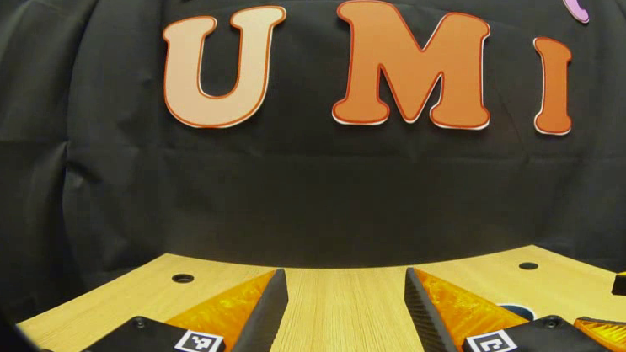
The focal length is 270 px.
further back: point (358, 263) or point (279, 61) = point (358, 263)
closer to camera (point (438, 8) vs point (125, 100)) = point (438, 8)
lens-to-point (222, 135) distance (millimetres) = 617
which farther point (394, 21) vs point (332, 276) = point (332, 276)
